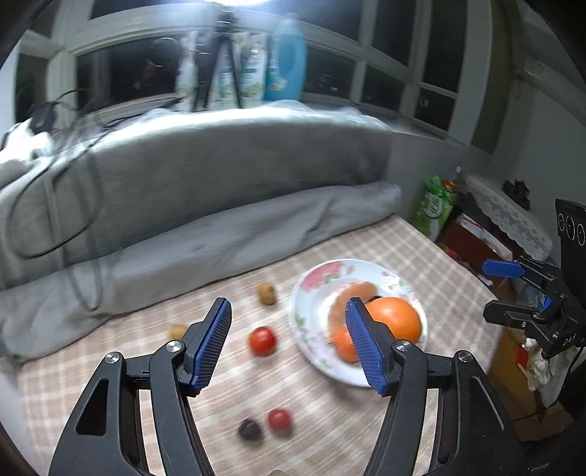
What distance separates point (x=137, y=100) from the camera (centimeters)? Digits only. 63.0
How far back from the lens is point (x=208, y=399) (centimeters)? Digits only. 17.9
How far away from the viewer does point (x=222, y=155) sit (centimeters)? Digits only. 25.3
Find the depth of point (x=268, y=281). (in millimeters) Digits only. 310
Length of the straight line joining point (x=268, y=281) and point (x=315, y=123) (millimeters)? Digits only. 243
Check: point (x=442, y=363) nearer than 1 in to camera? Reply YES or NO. NO.
